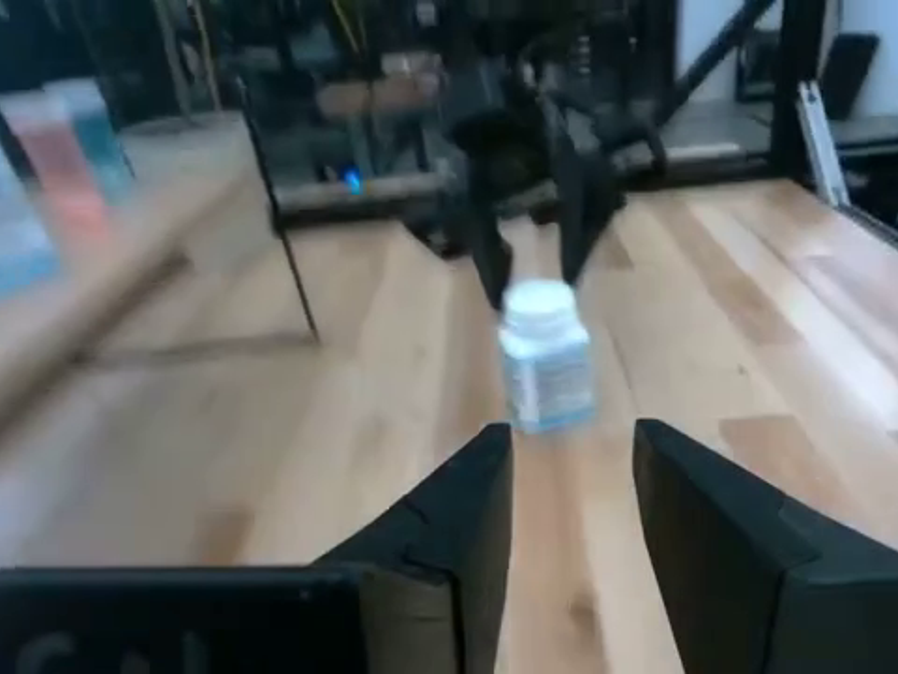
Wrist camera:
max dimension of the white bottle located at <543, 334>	0.092 m
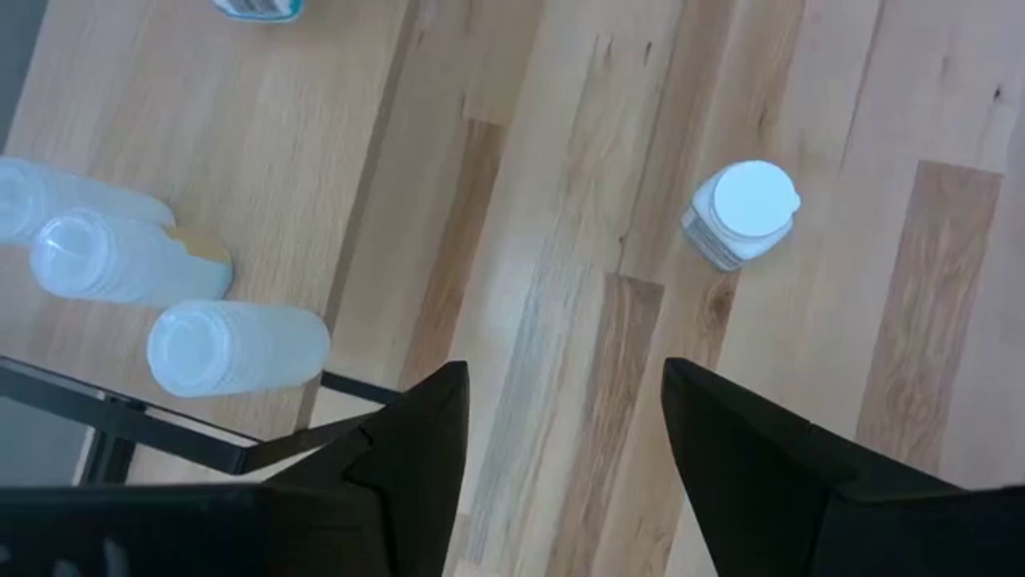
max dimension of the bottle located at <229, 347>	0.067 m
